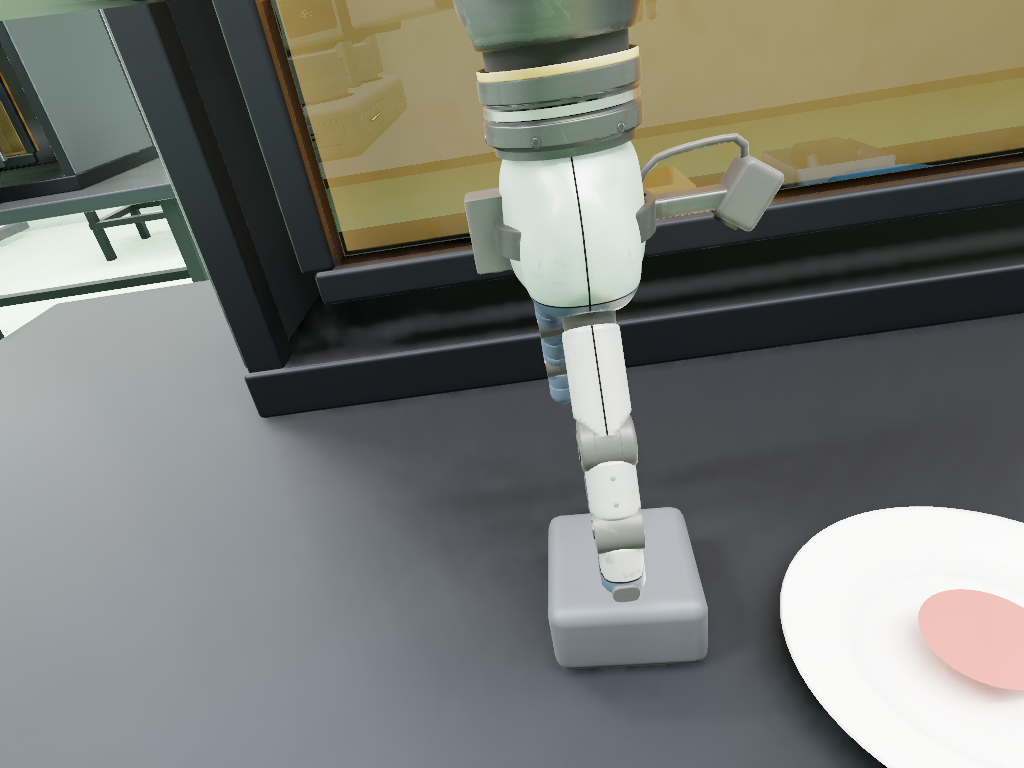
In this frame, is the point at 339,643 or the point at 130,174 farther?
the point at 130,174

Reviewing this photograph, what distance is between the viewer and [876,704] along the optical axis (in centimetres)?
28.8

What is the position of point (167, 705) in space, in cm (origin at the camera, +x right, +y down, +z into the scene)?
(-19.5, 18.2, 36.5)

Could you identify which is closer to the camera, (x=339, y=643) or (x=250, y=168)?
(x=339, y=643)

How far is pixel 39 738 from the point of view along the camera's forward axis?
14.15 inches

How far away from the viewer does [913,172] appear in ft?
2.75

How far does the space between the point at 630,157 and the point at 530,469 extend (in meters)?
0.31

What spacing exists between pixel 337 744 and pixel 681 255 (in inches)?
22.42

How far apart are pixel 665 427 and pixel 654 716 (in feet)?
0.81

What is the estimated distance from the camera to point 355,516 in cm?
48.5

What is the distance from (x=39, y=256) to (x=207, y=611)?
5.67 metres

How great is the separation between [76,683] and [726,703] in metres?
0.37

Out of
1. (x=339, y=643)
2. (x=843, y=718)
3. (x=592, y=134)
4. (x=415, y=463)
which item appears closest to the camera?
(x=592, y=134)

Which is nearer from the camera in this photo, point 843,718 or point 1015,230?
point 843,718

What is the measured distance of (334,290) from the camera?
55.8cm

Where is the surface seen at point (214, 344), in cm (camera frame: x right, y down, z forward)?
(-37.9, -5.0, 82.4)

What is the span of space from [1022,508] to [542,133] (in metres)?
0.38

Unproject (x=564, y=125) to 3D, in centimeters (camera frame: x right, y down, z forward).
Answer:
(1.8, -8.7, 21.8)

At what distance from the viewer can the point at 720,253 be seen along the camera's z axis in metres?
0.70

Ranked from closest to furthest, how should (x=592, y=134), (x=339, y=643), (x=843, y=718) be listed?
(x=592, y=134), (x=843, y=718), (x=339, y=643)

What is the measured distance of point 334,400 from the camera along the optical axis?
62.4cm

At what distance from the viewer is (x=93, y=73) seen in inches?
93.71

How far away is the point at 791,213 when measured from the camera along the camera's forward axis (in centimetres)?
53.0
